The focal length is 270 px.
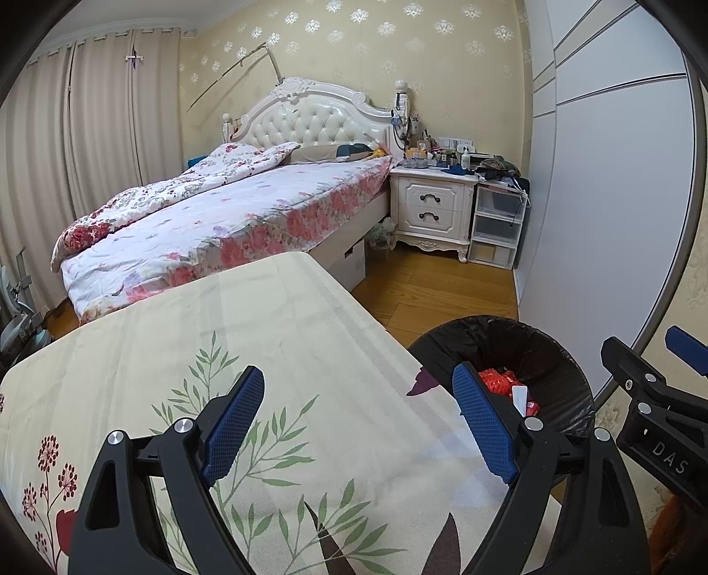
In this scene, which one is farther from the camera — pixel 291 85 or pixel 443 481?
pixel 291 85

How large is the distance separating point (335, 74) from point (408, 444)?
7.895 ft

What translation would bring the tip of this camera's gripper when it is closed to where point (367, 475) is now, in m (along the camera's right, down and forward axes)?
(0.007, 0.083, 0.022)

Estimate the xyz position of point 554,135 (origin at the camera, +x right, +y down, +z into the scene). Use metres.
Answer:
(0.845, -0.698, 0.774)

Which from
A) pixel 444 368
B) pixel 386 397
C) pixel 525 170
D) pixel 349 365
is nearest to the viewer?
pixel 386 397

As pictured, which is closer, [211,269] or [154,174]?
[211,269]

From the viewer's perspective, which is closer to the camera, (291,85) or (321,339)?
(321,339)

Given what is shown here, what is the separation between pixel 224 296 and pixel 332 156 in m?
1.565

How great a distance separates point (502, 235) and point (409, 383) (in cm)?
163.6

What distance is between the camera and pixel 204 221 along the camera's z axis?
2.295 feet

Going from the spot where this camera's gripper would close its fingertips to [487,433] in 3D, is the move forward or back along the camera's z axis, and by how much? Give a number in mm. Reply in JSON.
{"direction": "back", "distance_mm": 54}

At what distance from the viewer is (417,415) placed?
18.9 cm

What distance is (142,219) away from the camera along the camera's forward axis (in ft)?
2.914

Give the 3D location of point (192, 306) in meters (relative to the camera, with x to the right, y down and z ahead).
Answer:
(-0.223, 0.012, 0.319)

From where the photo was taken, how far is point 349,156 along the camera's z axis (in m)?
1.546

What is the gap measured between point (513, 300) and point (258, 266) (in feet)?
4.530

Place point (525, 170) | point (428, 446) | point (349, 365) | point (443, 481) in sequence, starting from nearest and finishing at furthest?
point (443, 481), point (428, 446), point (349, 365), point (525, 170)

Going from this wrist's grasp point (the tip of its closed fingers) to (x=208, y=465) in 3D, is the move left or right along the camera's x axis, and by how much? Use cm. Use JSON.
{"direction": "left", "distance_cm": 4.1}

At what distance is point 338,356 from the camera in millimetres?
244

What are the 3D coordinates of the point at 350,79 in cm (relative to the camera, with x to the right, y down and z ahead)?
(-5.5, -170.7, 162.2)

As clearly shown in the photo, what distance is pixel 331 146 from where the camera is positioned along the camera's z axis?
1.641 metres

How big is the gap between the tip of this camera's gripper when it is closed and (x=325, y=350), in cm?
12.5

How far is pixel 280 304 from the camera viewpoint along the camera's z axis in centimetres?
31.5

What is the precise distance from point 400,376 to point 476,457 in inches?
3.71

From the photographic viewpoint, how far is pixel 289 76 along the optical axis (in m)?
1.743

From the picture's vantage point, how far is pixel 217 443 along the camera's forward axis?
0.065 meters

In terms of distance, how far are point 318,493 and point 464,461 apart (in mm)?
101
